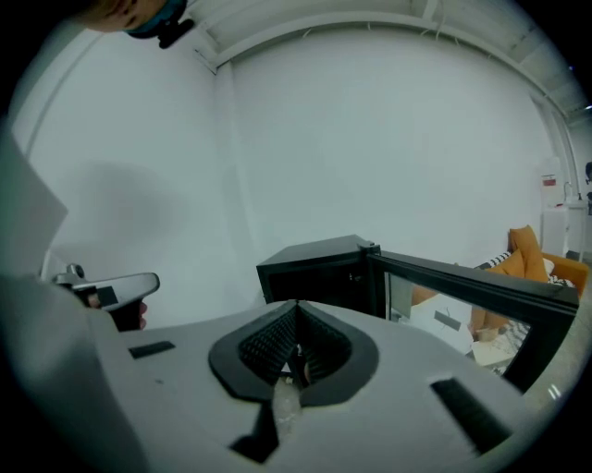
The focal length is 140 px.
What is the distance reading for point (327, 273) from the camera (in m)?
0.432

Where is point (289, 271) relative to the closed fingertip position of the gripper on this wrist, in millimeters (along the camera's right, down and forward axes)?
(-18, 65, 323)

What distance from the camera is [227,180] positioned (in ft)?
2.611

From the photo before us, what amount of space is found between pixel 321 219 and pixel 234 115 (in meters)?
0.975

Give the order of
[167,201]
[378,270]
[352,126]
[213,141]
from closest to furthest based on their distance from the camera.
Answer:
[378,270], [167,201], [352,126], [213,141]

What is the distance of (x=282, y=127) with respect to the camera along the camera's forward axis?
0.718 m

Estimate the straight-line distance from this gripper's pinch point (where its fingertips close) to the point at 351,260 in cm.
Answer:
31.6

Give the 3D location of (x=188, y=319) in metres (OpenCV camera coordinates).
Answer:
(-0.438, 0.347, 0.426)

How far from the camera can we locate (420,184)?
0.577 meters

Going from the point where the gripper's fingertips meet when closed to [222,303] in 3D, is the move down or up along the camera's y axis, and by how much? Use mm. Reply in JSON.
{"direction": "down", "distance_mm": 304}

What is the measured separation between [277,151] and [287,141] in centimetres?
7.6

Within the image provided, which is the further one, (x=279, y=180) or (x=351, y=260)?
(x=279, y=180)

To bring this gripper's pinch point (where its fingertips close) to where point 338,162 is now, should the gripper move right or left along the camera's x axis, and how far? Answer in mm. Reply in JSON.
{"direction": "right", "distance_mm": 223}

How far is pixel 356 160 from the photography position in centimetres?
64.7

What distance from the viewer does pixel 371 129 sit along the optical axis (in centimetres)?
61.0

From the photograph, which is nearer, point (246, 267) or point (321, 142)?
point (321, 142)

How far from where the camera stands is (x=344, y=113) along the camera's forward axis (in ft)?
2.072

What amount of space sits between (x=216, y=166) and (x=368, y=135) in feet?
3.040

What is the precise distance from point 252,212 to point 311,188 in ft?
1.168

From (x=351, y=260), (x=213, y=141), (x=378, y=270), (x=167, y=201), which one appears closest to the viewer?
(x=378, y=270)

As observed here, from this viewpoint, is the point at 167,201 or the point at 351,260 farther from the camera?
the point at 167,201

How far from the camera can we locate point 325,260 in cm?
40.1

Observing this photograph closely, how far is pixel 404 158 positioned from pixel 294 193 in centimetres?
63.5

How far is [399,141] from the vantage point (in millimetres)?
581

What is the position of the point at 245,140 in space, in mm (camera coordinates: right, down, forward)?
(-330, -599, 774)

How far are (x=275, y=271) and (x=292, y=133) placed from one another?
29.69 inches

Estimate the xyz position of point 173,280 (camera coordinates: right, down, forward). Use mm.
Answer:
(-478, 182, 422)
